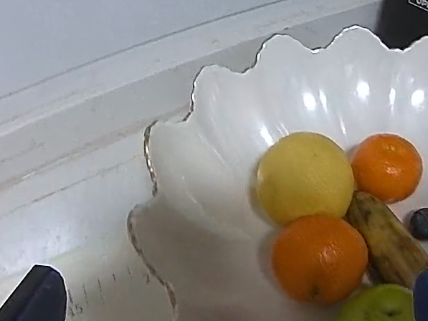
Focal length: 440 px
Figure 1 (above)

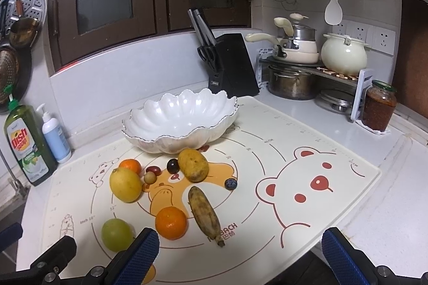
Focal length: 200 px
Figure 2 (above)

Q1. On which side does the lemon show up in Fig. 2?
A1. left

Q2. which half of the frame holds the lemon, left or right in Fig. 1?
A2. right

